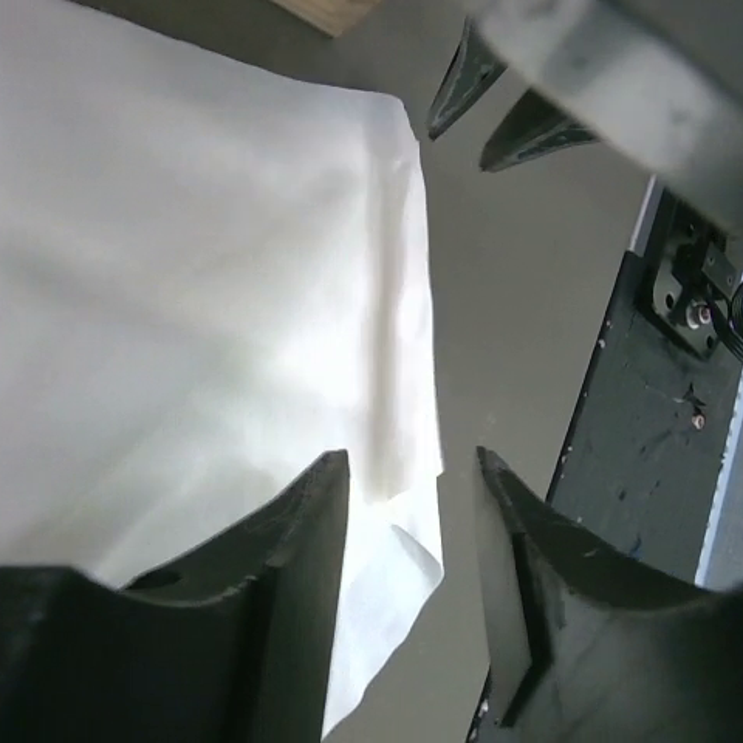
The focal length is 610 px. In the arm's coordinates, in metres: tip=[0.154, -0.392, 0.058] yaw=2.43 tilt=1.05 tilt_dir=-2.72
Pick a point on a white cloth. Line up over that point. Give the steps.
White cloth: at (166, 256)
Where the gripper would land: (323, 440)
Offset right in the image ≈ -0.048 m
Offset up in the image ≈ 0.051 m
Image right, in the arm's axes = (cos(yaw), sin(yaw)) = (cos(2.43), sin(2.43)) = (-0.757, 0.653)
Image up, in the arm's axes = (-sin(yaw), cos(yaw)) = (-0.653, -0.757)
Move = offset right · image right + offset up · image up = -0.048 · (-0.757, 0.653) + 0.051 · (-0.653, -0.757) = (0.003, -0.070) m
Target = tip + move = (0.154, -0.392) + (0.003, -0.070) = (0.157, -0.462) m
Length of the move = √(0.003² + (-0.070)²) = 0.070 m
Already lined up (within 0.02 m)? 0.070 ≥ 0.02, so no
